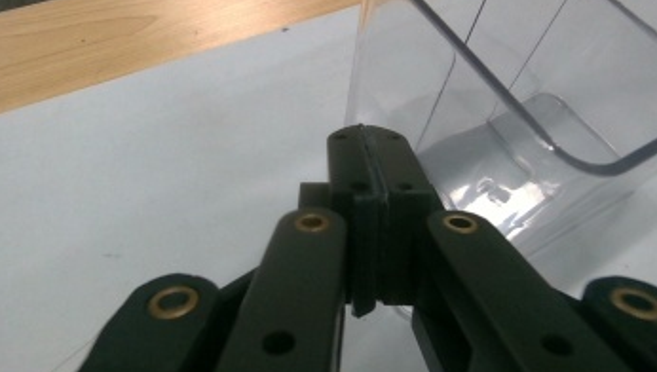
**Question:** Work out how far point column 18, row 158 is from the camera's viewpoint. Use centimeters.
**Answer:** ~16.8 cm.

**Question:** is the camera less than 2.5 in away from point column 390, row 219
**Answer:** No.

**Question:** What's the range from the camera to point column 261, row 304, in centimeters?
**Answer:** ~6.0 cm.

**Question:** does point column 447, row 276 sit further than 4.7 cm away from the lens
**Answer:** Yes.

